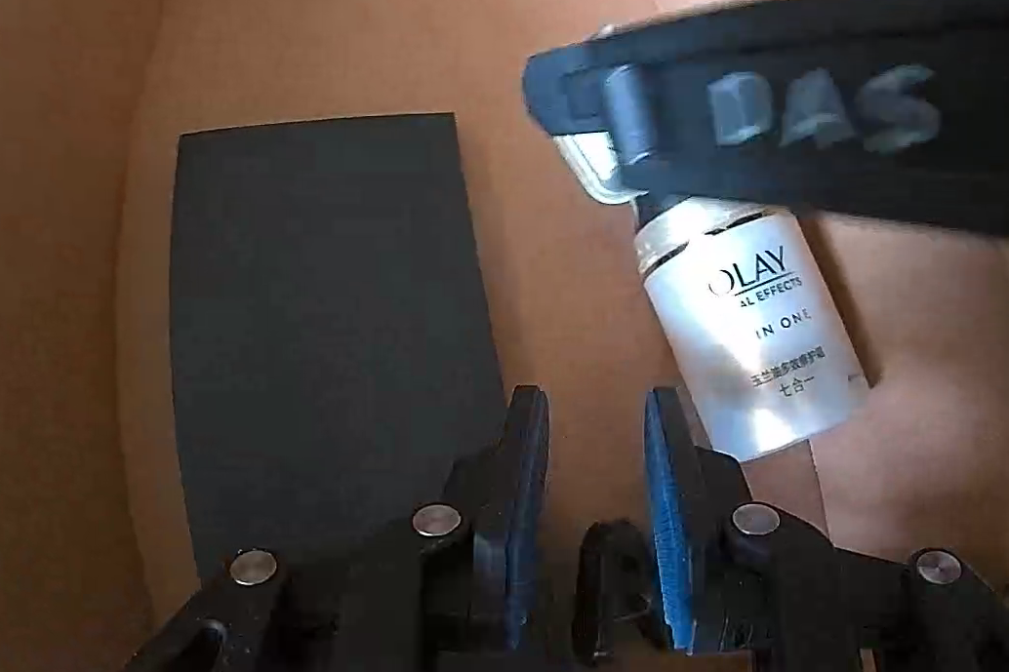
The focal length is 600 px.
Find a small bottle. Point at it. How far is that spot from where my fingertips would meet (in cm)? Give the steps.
Where the fingertips would meet: at (592, 412), depth ≈ 13.1 cm
Small bottle: at (757, 336), depth ≈ 13.9 cm
Ahead = object depth - fingertip depth = 13.9 - 13.1 = 0.8 cm
Right of the fingertips ≈ 3.9 cm
Down from the fingertips ≈ -1.5 cm
Total distance = √(ahead² + right² + down²) = √(0.8² + 3.9² + (-1.5)²) = 4.3 cm
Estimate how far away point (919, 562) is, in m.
0.064
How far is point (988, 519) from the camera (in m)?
0.118
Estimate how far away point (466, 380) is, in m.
0.146
